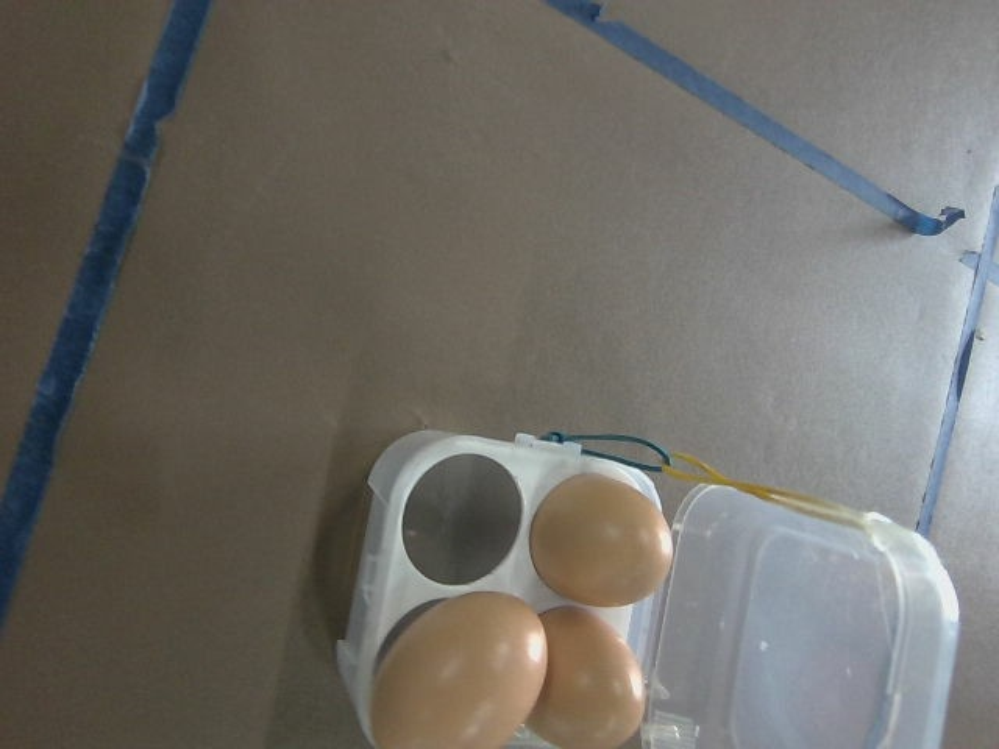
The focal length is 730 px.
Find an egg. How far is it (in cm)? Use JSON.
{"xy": [484, 693], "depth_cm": 19.7}
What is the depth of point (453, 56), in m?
0.256
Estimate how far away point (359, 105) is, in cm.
24.2
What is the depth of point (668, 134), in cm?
30.0
